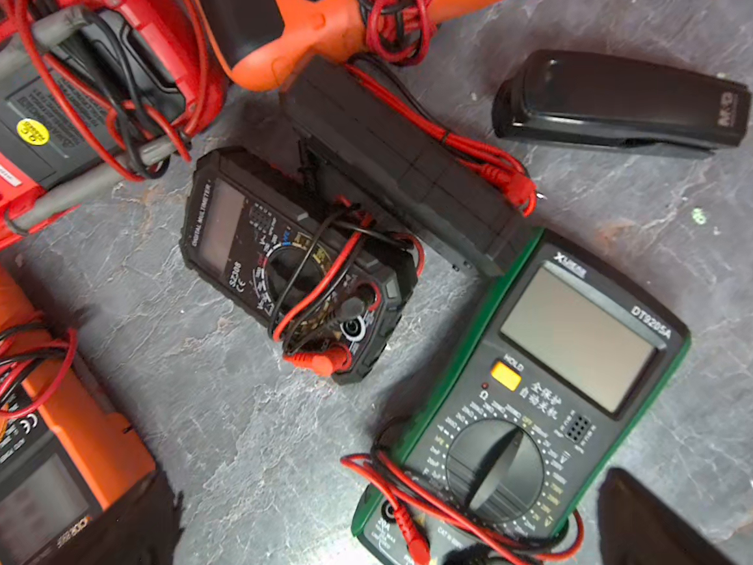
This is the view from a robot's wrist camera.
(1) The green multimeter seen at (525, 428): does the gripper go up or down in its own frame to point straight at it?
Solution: For pointing at the green multimeter seen at (525, 428), the required vertical shift in the tool frame is down.
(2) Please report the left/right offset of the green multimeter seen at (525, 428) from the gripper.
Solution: The TCP must translate sideways to align with the green multimeter seen at (525, 428), by 6.6cm right.
